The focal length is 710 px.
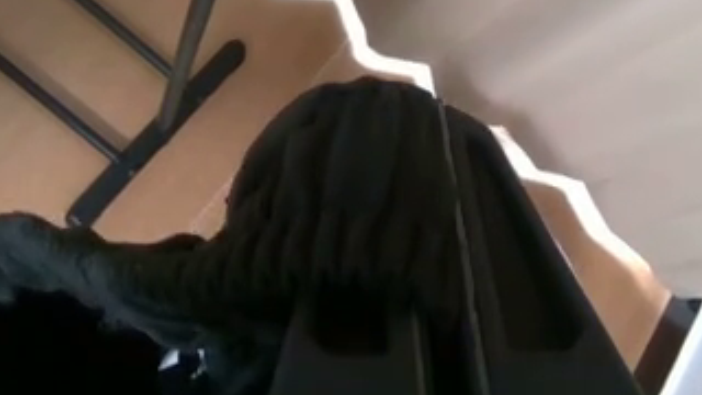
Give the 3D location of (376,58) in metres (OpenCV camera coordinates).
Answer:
(0.048, -0.256, 1.291)

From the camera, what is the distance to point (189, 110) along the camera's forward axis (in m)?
1.133

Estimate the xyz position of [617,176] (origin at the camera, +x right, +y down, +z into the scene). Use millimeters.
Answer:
(455, -36, 1195)

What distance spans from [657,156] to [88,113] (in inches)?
34.97

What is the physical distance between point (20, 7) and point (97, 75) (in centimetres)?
15.5

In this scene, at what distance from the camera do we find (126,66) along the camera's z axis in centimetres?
113.5

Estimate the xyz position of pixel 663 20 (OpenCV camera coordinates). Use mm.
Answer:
(385, -217, 850)

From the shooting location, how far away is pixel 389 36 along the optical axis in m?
1.240

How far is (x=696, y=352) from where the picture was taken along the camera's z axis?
126.0 centimetres

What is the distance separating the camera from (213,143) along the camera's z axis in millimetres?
1165

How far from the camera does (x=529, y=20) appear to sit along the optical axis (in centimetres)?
100.3

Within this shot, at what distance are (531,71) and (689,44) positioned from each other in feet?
0.873

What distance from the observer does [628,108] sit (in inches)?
40.73

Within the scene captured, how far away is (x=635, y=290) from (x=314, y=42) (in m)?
0.777

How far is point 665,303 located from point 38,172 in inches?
45.77

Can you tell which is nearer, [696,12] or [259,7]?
[696,12]

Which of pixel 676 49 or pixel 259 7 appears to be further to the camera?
pixel 259 7

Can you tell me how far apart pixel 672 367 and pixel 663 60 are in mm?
629

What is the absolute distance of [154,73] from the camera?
1148mm

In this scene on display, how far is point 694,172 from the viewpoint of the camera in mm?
1070

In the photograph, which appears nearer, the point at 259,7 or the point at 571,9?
the point at 571,9
